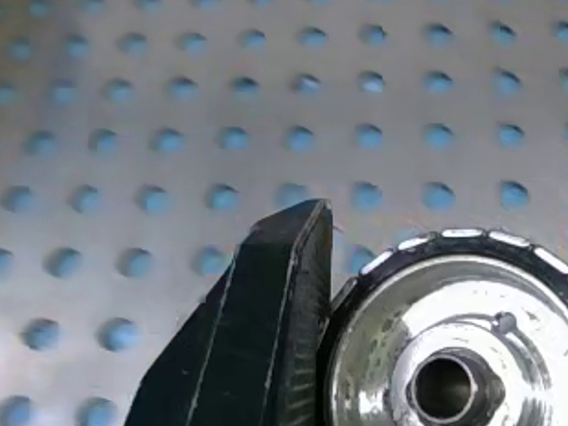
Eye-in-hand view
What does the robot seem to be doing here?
Handling a round metal part
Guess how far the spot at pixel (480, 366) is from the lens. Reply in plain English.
It's about 8.1 centimetres away.
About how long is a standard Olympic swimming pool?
50 metres
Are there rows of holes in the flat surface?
Yes, the surface is covered in rows of round holes.
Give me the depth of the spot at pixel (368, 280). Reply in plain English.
Around 8.9 centimetres.
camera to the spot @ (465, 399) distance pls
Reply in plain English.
Maybe 8.1 centimetres.
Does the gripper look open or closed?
I can't tell for sure, since only one dark finger-like piece is clearly visible.
